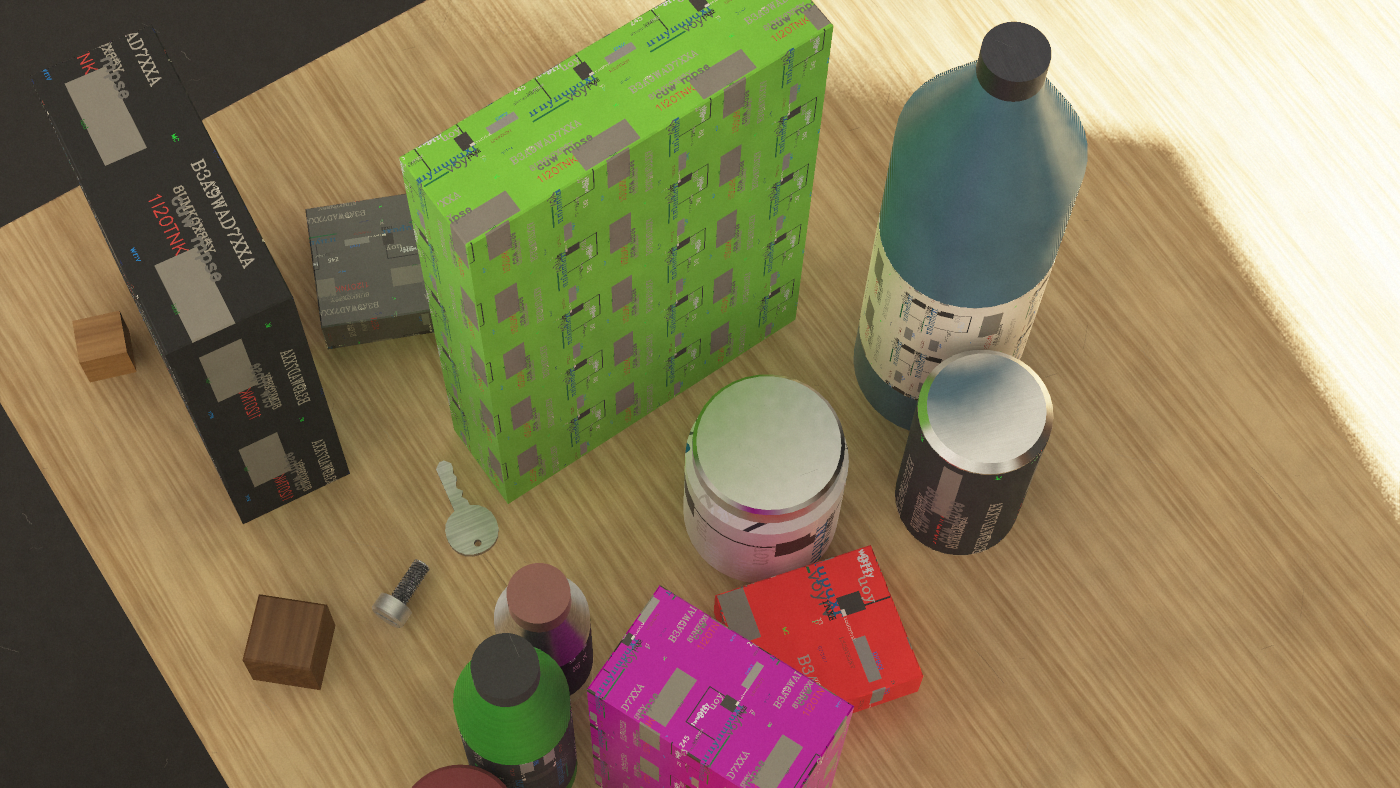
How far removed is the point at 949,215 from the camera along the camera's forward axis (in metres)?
1.019

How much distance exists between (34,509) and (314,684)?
0.829 meters

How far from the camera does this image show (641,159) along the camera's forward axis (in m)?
0.979

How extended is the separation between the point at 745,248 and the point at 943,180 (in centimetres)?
14.8

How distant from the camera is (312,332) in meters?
1.249

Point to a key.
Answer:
[466, 519]

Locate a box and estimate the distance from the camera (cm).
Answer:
(367, 272), 123.3 cm

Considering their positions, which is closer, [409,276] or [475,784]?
[475,784]

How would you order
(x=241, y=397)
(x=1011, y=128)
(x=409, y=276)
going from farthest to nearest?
(x=409, y=276) > (x=241, y=397) > (x=1011, y=128)

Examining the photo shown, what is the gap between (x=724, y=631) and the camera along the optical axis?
3.316 ft

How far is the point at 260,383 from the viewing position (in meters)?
1.077

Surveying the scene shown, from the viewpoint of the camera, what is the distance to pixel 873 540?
120.6 cm

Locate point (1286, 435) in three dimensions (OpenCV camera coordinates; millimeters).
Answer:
(317, 22, 1235)

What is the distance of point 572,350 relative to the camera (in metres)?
1.098

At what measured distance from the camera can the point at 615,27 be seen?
1.333 metres

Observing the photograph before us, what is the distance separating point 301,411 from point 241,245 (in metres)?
0.119

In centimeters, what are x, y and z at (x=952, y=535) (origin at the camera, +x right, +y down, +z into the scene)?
(13.0, 7.3, 117.3)

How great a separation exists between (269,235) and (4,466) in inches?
29.39

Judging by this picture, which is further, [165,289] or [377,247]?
[377,247]
